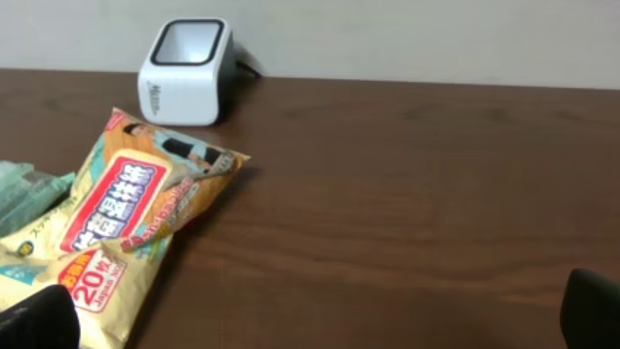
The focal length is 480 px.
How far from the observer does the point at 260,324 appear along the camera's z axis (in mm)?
298

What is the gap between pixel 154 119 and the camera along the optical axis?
1.696 feet

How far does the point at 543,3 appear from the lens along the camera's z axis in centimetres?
51.3

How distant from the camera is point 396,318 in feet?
0.978

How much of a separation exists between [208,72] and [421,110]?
0.234m

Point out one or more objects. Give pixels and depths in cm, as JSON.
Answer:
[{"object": "snack bag", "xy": [123, 232], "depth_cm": 31.3}, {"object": "counter", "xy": [460, 225], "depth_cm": 36.6}]

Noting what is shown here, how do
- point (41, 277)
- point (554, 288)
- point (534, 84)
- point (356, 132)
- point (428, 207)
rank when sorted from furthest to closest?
point (534, 84)
point (356, 132)
point (428, 207)
point (554, 288)
point (41, 277)

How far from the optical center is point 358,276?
12.93 inches

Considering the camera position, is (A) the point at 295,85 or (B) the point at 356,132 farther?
(A) the point at 295,85

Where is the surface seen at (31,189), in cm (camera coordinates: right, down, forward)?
(-22.4, 1.2, 38.2)

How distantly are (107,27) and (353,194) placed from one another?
0.438 m

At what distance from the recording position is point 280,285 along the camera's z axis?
1.067 ft

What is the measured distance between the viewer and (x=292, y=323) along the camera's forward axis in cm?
29.8

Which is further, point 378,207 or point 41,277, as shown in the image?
point 378,207

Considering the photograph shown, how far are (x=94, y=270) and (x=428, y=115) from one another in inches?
14.43

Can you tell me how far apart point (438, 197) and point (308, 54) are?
285 millimetres

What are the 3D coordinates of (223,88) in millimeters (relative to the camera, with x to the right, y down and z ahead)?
(-95, -95, 522)

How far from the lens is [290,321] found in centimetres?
30.0
